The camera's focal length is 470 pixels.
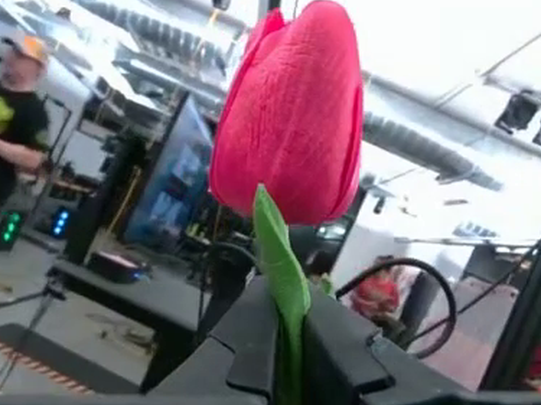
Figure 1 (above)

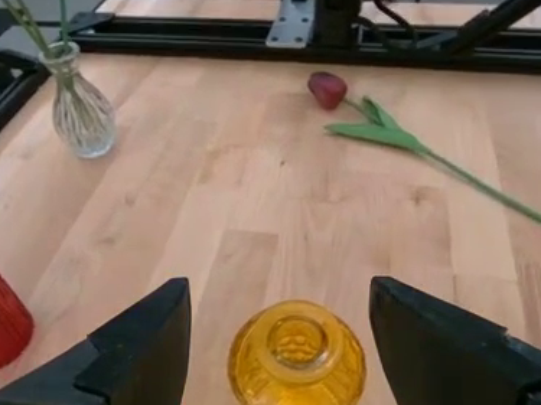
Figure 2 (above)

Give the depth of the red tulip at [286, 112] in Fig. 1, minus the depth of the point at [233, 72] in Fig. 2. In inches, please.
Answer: -19.3 inches
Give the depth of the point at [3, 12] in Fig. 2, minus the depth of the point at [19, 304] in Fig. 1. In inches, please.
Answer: -24.9 inches
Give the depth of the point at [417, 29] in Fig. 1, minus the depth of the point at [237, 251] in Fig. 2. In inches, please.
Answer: 119.9 inches
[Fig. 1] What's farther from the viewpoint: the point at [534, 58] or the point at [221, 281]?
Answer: the point at [534, 58]
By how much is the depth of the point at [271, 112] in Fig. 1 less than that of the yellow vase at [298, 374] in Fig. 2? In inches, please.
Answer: 4.4 inches
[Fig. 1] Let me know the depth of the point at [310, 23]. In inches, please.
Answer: 4.4 inches
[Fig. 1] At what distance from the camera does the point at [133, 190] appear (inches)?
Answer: 50.0 inches
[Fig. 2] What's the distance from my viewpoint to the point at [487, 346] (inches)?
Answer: 2.8 inches
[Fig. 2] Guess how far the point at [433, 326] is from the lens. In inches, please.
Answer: 3.1 inches
